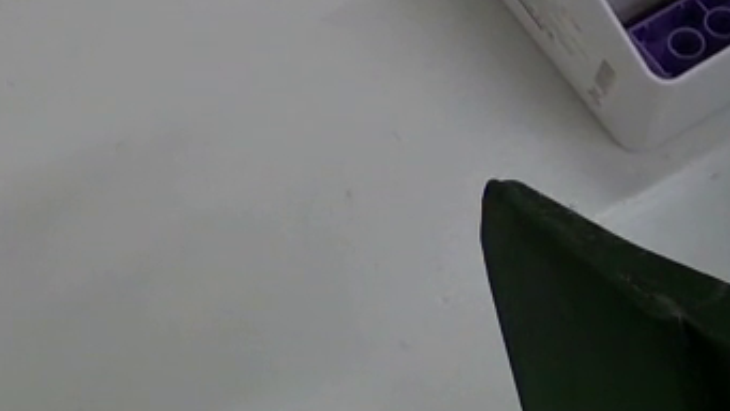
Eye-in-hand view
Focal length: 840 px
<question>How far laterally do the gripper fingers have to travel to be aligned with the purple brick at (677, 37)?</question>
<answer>0.166 meters right</answer>
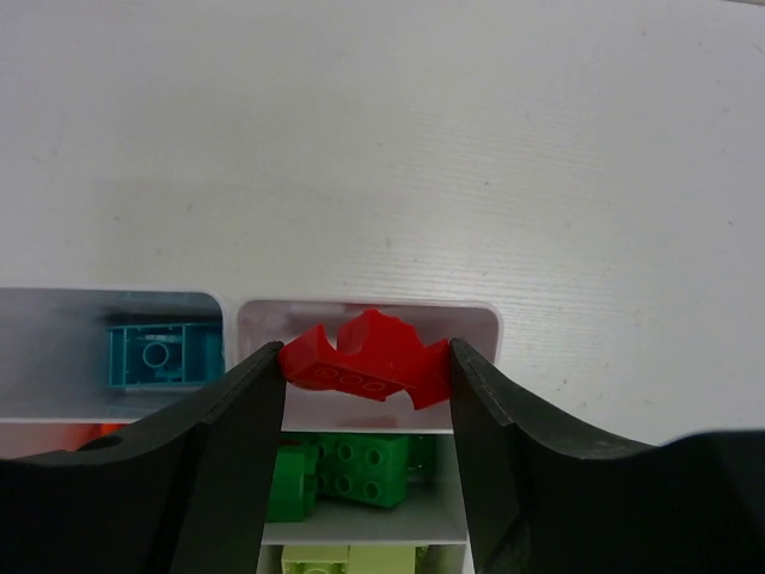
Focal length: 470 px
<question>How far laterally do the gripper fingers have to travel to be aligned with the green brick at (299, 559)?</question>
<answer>0.035 meters left</answer>
